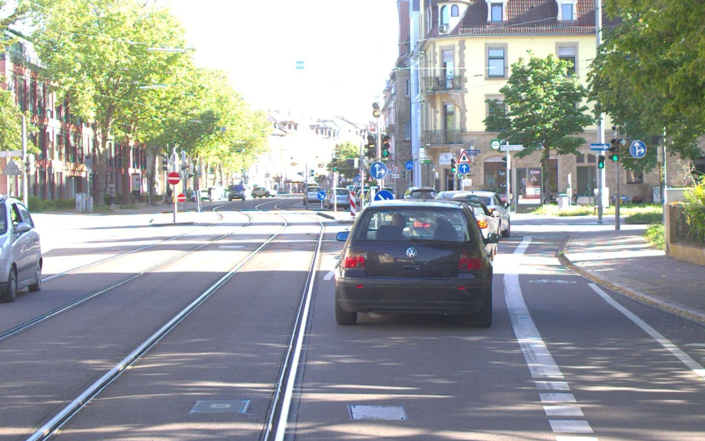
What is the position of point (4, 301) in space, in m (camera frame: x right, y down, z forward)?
(-4.78, 1.10, 22.54)

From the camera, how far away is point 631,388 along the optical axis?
40.9 ft

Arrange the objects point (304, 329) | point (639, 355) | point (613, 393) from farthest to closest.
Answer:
point (304, 329) > point (639, 355) > point (613, 393)

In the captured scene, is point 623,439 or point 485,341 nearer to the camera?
point 623,439

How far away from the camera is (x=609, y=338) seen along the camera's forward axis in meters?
16.6

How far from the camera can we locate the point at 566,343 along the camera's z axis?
16.1 metres

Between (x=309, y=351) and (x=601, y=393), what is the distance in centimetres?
385

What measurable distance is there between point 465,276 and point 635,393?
15.5 feet

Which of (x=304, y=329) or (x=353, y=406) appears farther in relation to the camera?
(x=304, y=329)

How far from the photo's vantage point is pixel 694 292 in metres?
22.9

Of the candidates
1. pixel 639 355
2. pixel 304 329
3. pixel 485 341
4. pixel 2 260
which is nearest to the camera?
pixel 639 355

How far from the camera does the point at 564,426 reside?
10.5 metres

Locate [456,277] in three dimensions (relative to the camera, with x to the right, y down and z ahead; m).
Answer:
(1.07, 0.58, 16.74)

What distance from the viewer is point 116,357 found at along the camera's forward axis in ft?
48.5

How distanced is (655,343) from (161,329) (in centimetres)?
526

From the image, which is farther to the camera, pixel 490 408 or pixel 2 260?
pixel 2 260

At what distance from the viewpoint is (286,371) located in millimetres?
13599

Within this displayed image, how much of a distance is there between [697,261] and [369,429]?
21419 millimetres

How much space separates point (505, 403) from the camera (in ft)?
38.0

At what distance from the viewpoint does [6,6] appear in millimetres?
50366

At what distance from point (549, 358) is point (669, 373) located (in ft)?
4.30

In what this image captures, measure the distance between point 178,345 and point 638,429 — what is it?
254 inches

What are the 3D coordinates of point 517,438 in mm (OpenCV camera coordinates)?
(1021, 1337, 10057)
